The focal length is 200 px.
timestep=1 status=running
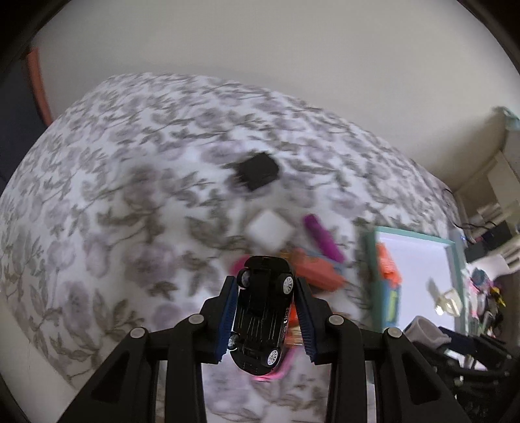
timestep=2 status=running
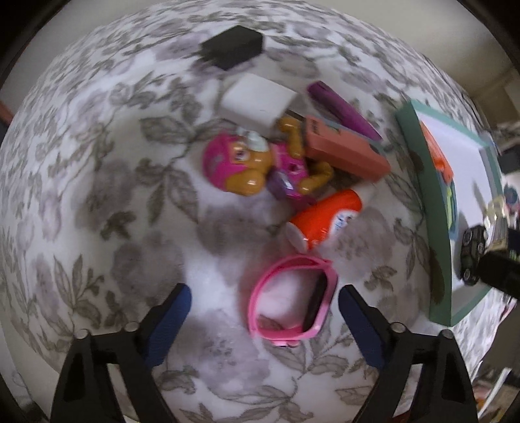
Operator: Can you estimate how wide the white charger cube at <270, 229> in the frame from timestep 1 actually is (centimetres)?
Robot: 4.5 centimeters.
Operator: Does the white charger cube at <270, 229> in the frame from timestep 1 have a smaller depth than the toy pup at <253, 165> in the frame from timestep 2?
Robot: No.
